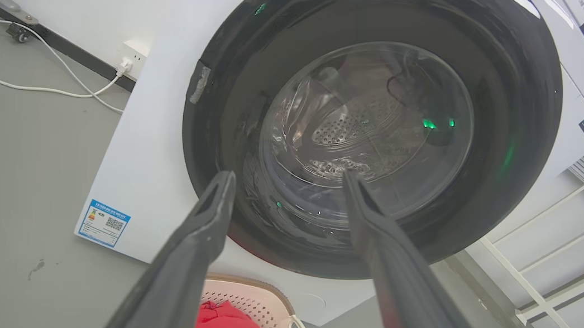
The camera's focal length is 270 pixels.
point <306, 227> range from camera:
47.9 cm
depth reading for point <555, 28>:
33.6 cm
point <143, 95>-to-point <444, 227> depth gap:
9.1 cm
